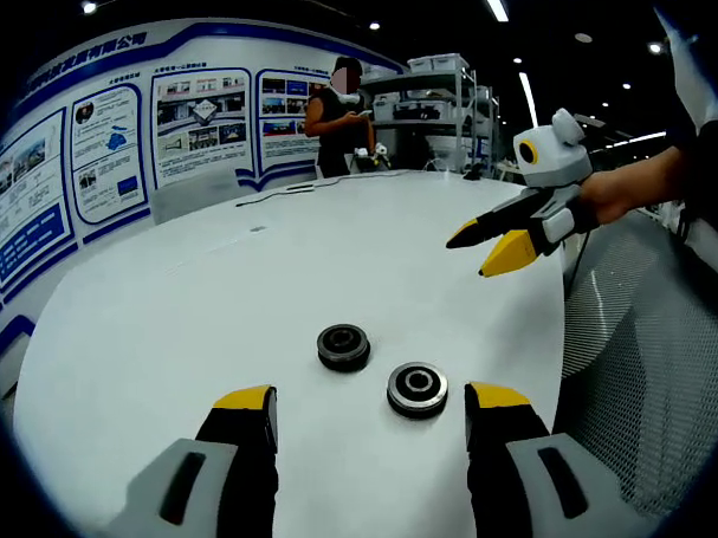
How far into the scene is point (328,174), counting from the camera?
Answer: roughly 160.0 centimeters
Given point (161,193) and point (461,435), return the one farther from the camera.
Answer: point (161,193)
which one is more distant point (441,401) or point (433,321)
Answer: point (433,321)
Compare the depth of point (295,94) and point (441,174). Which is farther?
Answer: point (295,94)
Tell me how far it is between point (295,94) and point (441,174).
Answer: roughly 176.8 centimeters
